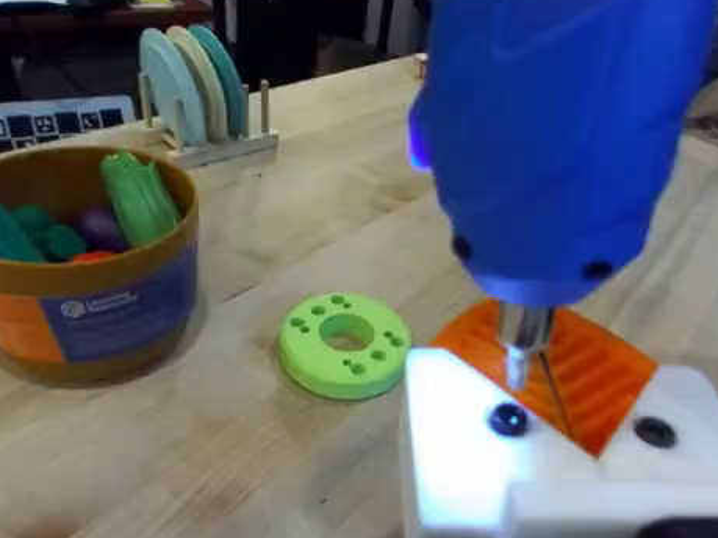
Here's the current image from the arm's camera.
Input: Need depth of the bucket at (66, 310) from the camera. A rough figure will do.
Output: approximately 0.30 meters
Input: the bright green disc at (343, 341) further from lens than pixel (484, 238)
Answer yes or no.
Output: yes
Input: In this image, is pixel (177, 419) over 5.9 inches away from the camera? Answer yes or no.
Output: yes
